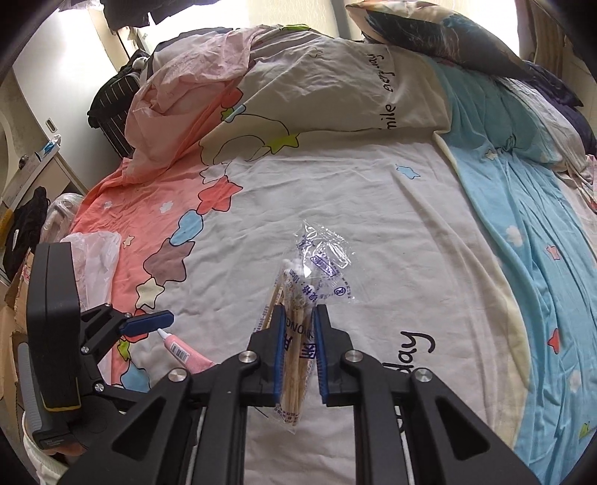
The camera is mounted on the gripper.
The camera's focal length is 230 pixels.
Prompt: distance camera the spot at column 238, row 103
(Unit: inches) Return JSON.
Response: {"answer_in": 14.0}

Prompt: What's the z-distance of the spot at column 119, row 316 from the camera in inches? Return JSON.
Response: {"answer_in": 6.2}

Prompt: I'd like the distance from the camera to the spot at column 181, row 97. (Unit: inches) Return JSON.
Response: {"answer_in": 13.5}

Prompt: What depth does the camera see the spot at column 369, row 326 at in inches? Return JSON.
Response: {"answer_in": 7.2}

Prompt: Which is farther from the spot the photo was taken from, the spot at column 322, row 363 or the spot at column 388, row 128? Return JSON.
Response: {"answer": "spot at column 388, row 128"}

Prompt: The spot at column 256, row 78 — depth in inches? Return JSON.
Response: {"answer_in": 12.8}

Prompt: Roughly how far is the spot at column 238, row 103 from the spot at column 388, row 128 in the actual scene in inches? Return JSON.
Response: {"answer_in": 10.9}

